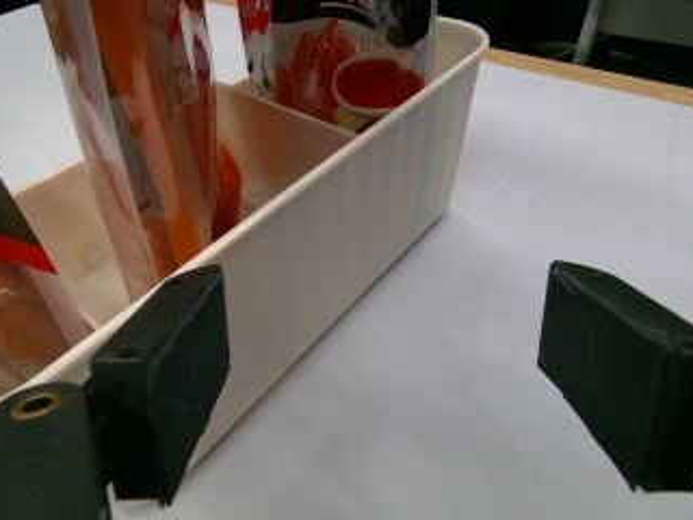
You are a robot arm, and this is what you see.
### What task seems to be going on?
A gripper with open jaws seems to be handling a white bin or the packages in it.

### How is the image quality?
Slightly soft and grainy

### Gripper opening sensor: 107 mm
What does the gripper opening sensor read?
The gripper opening sensor reads 107 mm.

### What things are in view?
Two dark gripper jaws, a white divided bin, several red and clear packages, and a white table surface with a wooden edge.

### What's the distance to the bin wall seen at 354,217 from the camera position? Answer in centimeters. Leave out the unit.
16.7

